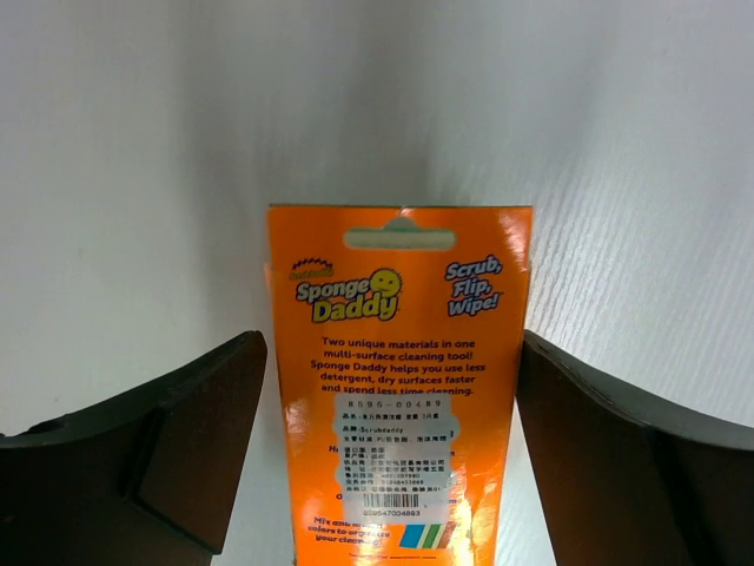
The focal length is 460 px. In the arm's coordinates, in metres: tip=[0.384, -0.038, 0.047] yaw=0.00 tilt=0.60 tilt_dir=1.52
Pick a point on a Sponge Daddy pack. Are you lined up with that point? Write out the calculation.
Sponge Daddy pack: at (399, 395)
Spot straight below the gripper: (386, 343)
Offset right in the picture: about 0.004 m
Offset up in the picture: about -0.007 m
Picture right, in the arm's axes = (cos(yaw), sin(yaw)) = (cos(0.00), sin(0.00)) = (1.000, 0.000)
Picture up, in the arm's axes = (-sin(yaw), cos(yaw)) = (0.000, 1.000)
Move = offset right * picture right + offset up * picture up = 0.004 * (1.000, 0.000) + (-0.007) * (0.000, 1.000) = (0.004, -0.007) m
Target = tip + move = (0.384, -0.038) + (0.004, -0.007) = (0.388, -0.045) m
Length of the move = sqrt(0.004^2 + (-0.007)^2) = 0.008 m
Lined up (within 0.02 m)? 0.008 < 0.02, so yes
